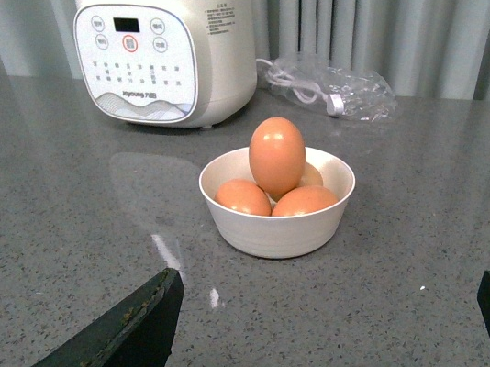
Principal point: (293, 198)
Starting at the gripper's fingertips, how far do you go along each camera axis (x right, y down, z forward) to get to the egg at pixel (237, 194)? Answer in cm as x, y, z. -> (-5.0, -2.5, 17.0)
